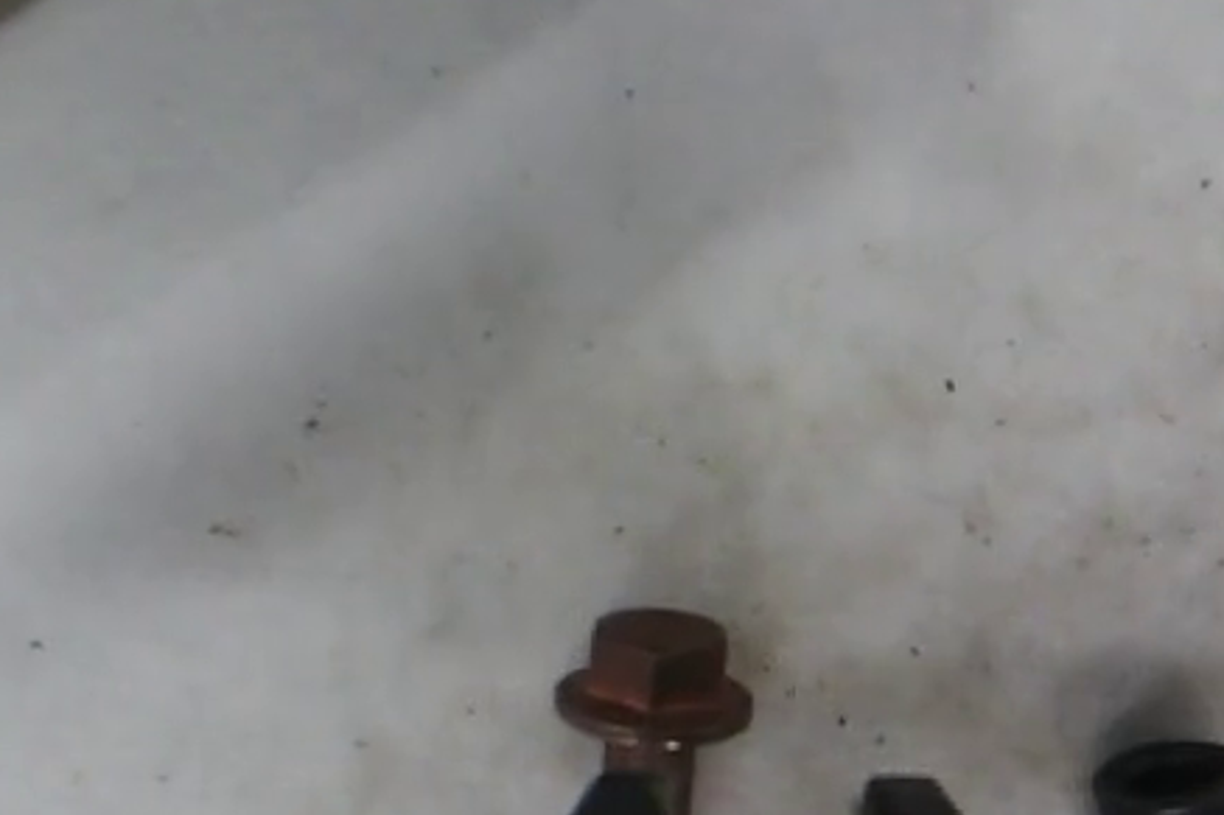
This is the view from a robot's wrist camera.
the coppery hex bolt at 654,693 depth (centimetres): 13.6
the coppery hex bolt at 654,693 span across (centimetres): 1.7
